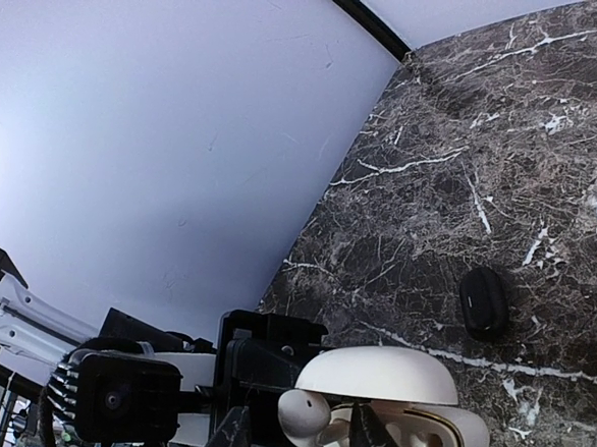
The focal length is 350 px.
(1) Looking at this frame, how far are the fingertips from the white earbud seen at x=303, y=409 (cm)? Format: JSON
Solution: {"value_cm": 0.7}
